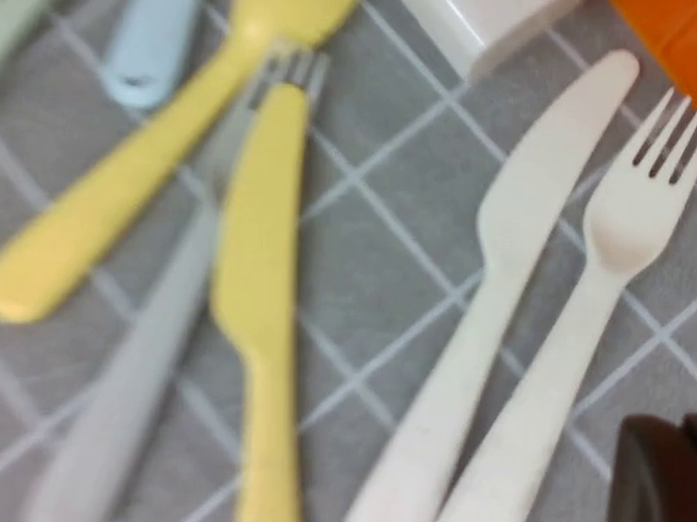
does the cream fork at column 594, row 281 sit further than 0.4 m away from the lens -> Nope
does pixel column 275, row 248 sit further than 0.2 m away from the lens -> Yep
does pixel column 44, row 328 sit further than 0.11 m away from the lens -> Yep
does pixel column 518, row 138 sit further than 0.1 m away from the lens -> Yep
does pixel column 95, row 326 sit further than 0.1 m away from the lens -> Yep
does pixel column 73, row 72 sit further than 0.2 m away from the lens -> Yep
